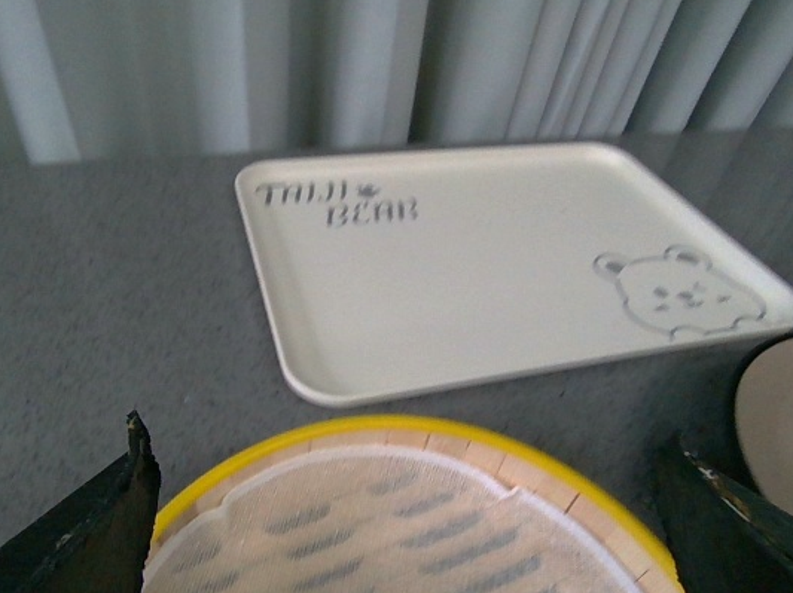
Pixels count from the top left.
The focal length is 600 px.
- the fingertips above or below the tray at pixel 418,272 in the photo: Below.
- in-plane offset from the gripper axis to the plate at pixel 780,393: Right: 9 in, then down: 4 in.
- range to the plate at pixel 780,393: 13 in.
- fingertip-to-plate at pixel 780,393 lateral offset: Right: 9 in.
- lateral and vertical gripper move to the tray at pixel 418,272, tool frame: Right: 2 in, then down: 4 in.
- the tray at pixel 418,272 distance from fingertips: 14 in.
